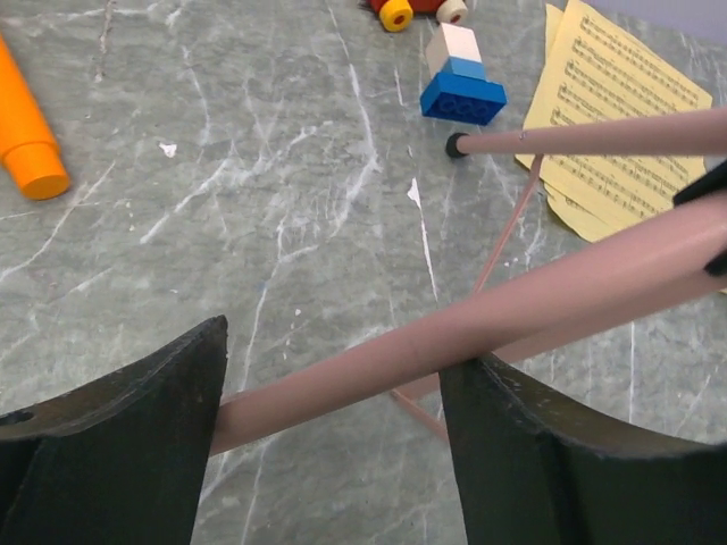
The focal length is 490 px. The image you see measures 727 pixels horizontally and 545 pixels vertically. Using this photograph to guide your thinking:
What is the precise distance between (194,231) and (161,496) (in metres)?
0.226

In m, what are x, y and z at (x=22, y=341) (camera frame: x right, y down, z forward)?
(-0.177, 0.035, 0.248)

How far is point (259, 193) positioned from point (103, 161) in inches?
3.81

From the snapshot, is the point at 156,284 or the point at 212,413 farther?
the point at 156,284

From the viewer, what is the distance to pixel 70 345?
0.255 meters

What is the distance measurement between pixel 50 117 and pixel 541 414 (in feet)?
1.092

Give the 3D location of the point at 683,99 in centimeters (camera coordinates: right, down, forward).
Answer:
(37.2, -20.1, 57.2)

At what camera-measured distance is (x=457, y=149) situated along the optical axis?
1.288 feet

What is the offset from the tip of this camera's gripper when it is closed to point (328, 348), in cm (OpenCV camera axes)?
(-1.3, 2.9, 15.7)

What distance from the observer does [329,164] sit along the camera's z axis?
360 mm

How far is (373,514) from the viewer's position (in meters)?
0.278

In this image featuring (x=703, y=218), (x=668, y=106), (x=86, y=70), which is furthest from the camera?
(x=668, y=106)

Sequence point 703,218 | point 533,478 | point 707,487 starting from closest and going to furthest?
point 707,487 < point 533,478 < point 703,218

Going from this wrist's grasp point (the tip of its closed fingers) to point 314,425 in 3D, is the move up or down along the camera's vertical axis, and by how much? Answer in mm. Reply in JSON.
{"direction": "down", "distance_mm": 71}

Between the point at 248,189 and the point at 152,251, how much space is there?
0.076 metres

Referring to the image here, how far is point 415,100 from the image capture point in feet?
1.367

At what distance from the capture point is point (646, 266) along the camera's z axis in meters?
0.117

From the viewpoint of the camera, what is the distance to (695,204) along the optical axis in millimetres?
122

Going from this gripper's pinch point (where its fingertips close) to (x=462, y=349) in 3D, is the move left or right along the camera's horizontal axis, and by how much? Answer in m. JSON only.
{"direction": "right", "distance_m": 0.033}

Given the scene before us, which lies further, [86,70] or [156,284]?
[86,70]

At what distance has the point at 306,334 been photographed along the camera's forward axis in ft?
0.999

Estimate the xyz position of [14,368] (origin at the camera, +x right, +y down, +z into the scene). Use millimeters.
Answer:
(-177, 49, 242)

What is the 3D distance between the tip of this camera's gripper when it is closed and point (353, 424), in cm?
16.2

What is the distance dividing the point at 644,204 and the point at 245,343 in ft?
1.308

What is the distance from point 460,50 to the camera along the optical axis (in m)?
0.411

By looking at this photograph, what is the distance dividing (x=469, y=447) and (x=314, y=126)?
0.301 meters
